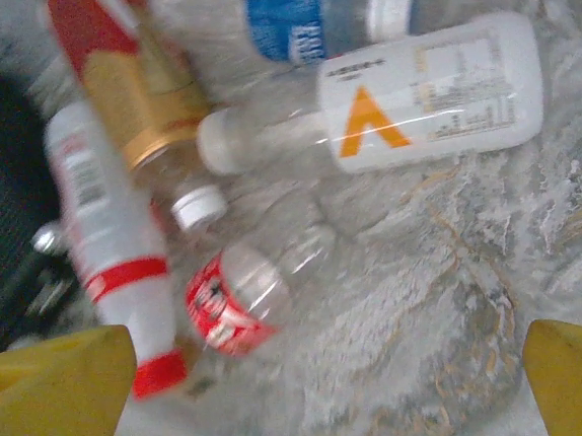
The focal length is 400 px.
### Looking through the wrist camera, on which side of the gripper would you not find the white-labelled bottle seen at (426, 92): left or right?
left

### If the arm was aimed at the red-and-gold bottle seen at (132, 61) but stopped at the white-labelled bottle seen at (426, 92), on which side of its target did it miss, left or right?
right

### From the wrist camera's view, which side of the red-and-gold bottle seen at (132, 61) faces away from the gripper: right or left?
left

